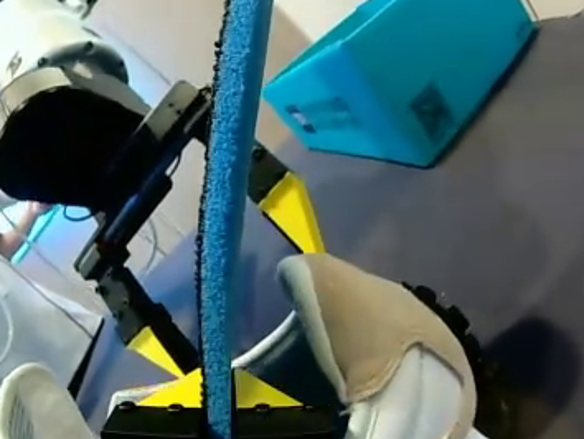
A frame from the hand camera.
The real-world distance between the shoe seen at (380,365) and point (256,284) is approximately 32 cm.
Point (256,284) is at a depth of 39 cm.
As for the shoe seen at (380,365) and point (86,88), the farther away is point (86,88).
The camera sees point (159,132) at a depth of 16 cm.
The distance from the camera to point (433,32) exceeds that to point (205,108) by 13 cm.
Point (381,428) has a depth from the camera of 8 cm.
